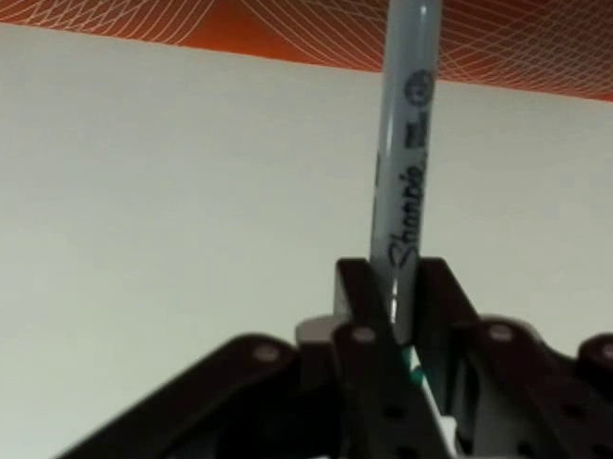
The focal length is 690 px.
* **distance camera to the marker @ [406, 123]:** 0.152 m
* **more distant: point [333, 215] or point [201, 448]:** point [333, 215]
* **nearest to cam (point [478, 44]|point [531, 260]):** point [478, 44]
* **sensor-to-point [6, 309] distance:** 0.896 m
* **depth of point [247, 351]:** 0.119 m
